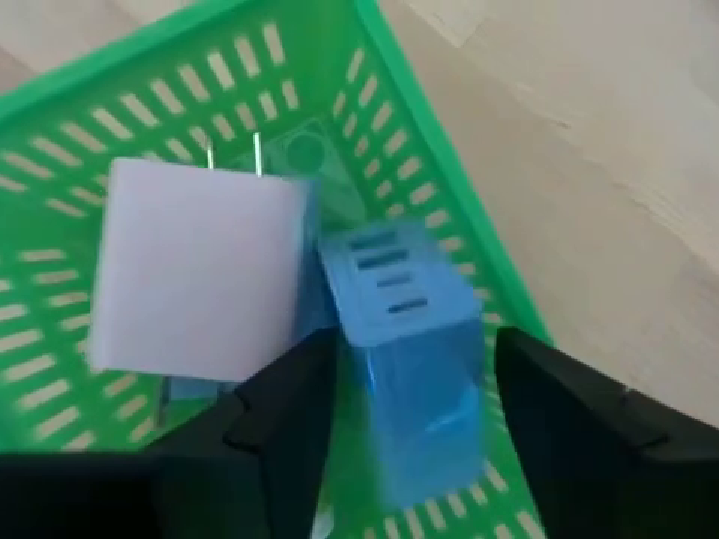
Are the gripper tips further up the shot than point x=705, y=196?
no
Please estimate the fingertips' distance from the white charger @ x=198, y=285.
0.050m
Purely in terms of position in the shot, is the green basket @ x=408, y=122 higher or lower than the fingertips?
higher
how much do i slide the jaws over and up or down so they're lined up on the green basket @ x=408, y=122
0.003m left and 0.048m up
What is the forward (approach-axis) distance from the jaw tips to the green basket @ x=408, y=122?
0.016m
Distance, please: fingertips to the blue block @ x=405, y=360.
0.017m
